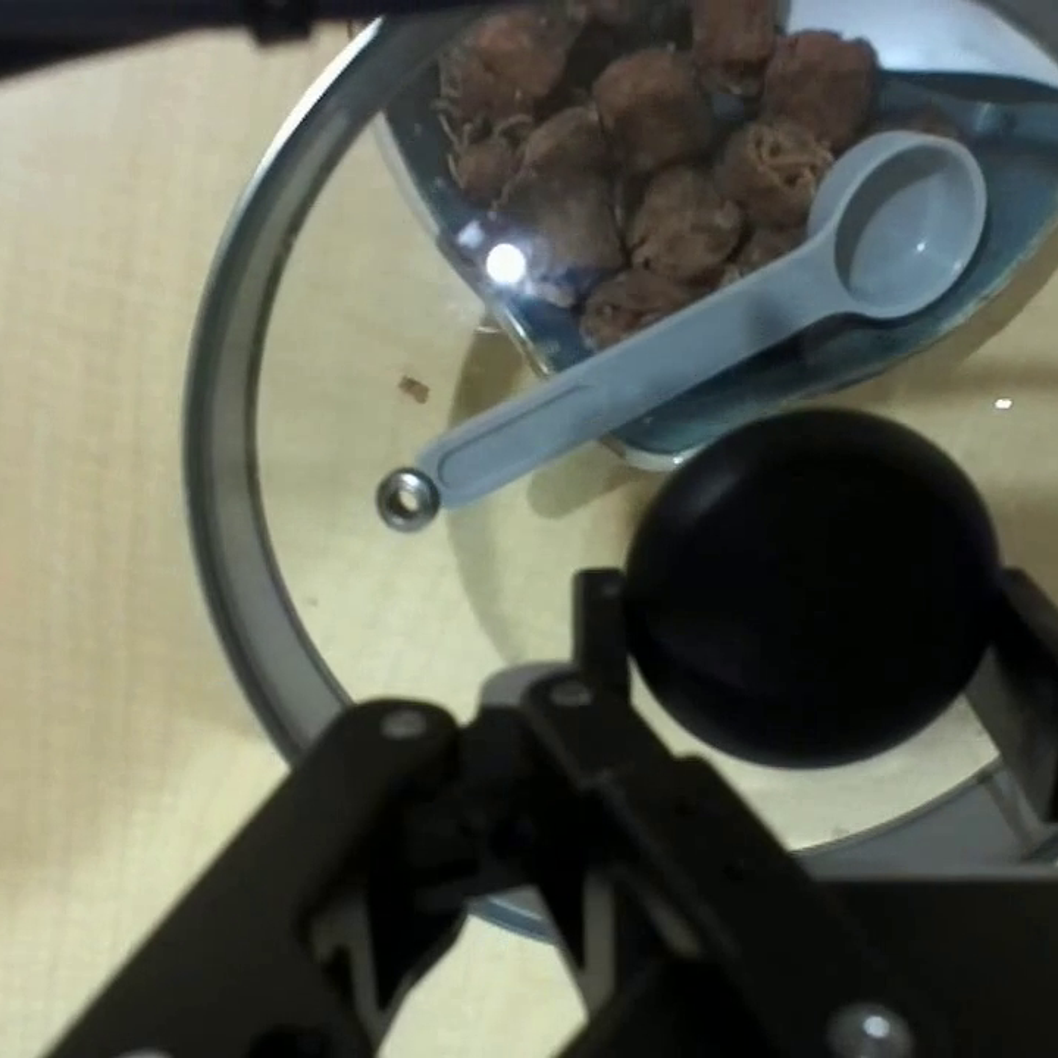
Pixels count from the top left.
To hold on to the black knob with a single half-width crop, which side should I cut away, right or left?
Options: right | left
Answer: left
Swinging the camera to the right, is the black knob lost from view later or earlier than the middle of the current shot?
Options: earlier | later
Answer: later
